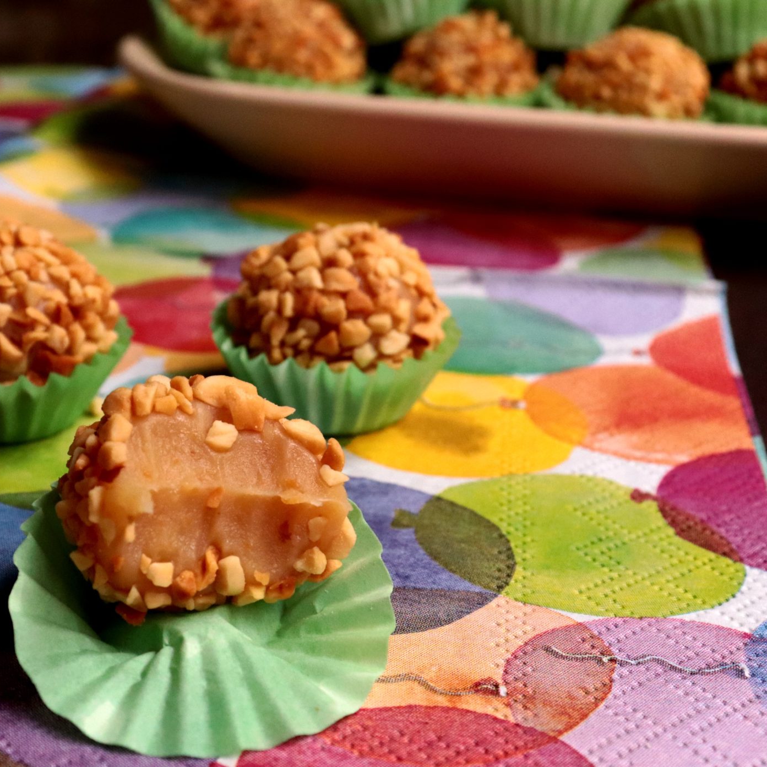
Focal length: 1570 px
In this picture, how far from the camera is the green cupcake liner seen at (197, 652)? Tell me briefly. 189 mm or so.
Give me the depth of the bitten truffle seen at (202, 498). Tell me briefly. Roughly 190 mm from the viewpoint.
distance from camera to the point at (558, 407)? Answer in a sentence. The camera is 254 mm from the point at (558, 407).
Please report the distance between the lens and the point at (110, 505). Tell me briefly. Roughly 186 mm from the viewpoint.
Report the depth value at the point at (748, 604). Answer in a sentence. Its depth is about 205 mm.
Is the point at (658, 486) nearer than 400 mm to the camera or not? yes
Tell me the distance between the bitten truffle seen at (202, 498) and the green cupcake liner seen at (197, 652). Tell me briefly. About 19 mm.
